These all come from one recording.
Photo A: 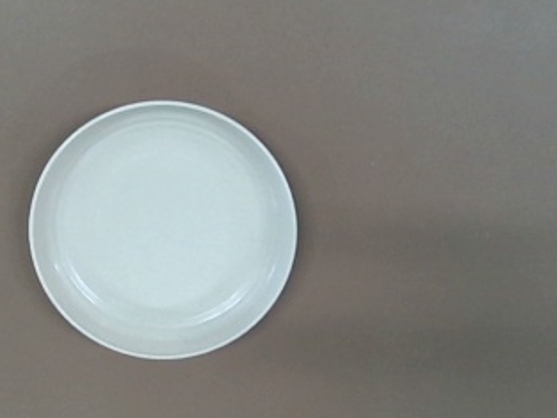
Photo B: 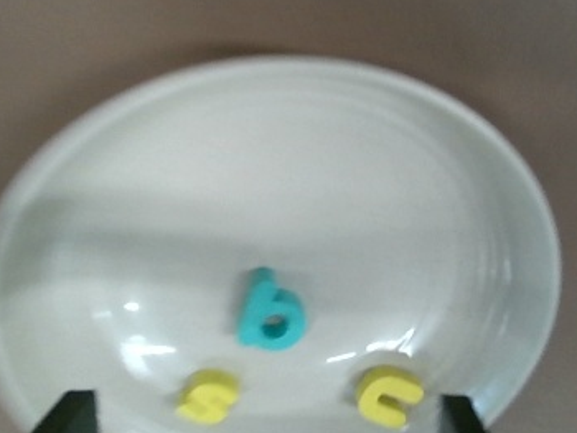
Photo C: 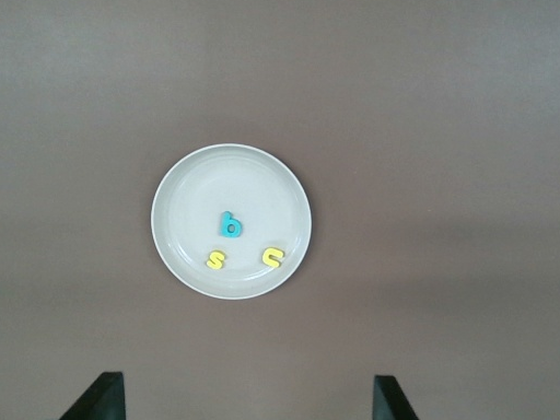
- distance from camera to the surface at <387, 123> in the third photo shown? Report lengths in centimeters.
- 52.1 cm
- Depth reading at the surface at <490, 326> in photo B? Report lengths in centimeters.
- 24.8 cm
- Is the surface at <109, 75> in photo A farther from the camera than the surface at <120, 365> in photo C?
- no
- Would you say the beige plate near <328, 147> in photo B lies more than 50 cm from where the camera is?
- no
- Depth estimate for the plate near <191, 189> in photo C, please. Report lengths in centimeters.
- 53.6 cm
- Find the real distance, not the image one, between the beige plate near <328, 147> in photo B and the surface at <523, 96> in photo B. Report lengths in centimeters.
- 6.9 cm
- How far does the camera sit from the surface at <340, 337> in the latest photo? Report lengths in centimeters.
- 58.0 cm
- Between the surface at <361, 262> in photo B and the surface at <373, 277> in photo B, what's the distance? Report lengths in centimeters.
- 0.8 cm
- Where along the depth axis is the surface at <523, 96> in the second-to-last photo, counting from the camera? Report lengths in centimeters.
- 21.1 cm
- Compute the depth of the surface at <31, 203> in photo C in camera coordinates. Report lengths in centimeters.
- 55.0 cm
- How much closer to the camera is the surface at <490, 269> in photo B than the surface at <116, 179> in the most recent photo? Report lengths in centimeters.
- 30.5 cm
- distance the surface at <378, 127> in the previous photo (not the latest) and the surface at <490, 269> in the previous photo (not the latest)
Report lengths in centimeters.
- 7.4 cm
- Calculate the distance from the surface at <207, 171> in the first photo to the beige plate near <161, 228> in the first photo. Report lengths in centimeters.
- 5.7 cm
